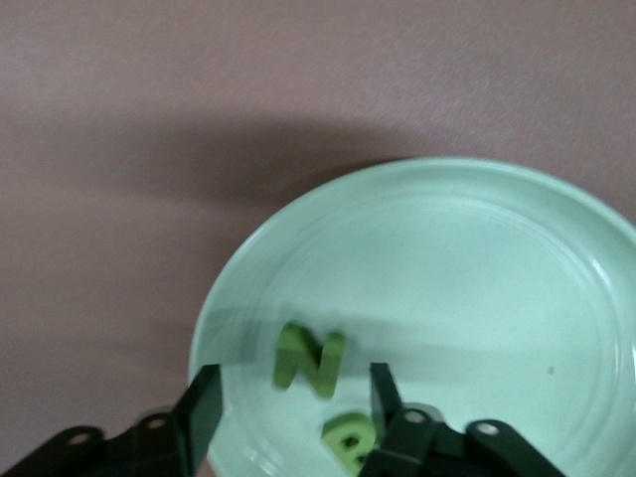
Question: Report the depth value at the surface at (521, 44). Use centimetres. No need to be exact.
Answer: 14

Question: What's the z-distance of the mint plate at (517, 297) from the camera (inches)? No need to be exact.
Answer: 6

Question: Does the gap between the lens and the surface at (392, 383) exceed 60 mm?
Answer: Yes.

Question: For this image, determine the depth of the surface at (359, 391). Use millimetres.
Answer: 182

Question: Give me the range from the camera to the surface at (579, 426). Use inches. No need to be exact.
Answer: 7

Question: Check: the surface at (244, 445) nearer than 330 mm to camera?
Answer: Yes.

